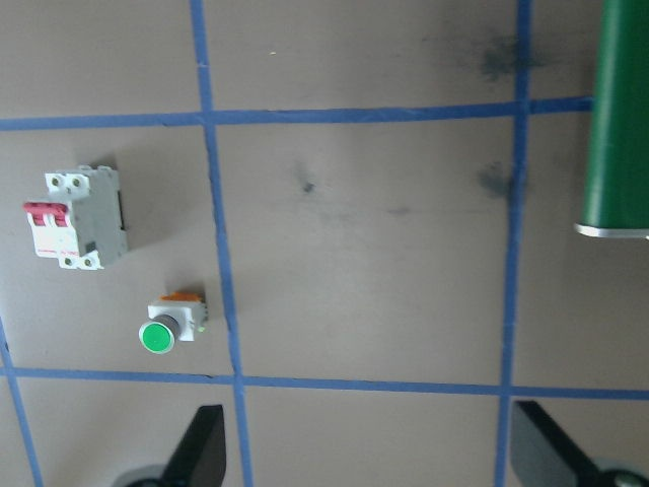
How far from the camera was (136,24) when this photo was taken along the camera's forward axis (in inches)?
14.47

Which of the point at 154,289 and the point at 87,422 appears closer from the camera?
the point at 154,289

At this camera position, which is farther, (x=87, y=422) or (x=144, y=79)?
(x=87, y=422)

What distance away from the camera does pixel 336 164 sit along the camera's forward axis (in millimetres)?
377

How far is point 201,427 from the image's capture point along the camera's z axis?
0.421ft

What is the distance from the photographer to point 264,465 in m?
0.463

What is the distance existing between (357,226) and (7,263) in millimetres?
331

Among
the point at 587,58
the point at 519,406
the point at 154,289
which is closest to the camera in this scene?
the point at 519,406

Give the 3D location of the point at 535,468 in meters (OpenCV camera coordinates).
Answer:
(0.056, 0.062, 0.127)

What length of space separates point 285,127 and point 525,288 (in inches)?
9.25

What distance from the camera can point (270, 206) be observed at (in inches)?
15.45

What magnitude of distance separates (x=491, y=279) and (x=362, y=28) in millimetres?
221

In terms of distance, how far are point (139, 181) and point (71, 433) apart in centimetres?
28.4

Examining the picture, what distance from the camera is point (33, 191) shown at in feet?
1.364

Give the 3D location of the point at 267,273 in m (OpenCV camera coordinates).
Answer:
(-0.055, 0.029, 0.409)

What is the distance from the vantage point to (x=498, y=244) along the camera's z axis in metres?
0.377

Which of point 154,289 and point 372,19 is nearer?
point 372,19

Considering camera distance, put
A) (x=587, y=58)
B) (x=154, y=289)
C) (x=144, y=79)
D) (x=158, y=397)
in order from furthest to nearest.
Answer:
(x=158, y=397)
(x=154, y=289)
(x=144, y=79)
(x=587, y=58)

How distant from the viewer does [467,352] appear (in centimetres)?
40.5

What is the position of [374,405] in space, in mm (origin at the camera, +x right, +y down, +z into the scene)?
(41, 151, 430)

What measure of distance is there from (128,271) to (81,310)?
0.067 metres

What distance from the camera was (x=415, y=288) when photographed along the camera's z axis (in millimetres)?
396

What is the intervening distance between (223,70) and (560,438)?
341mm
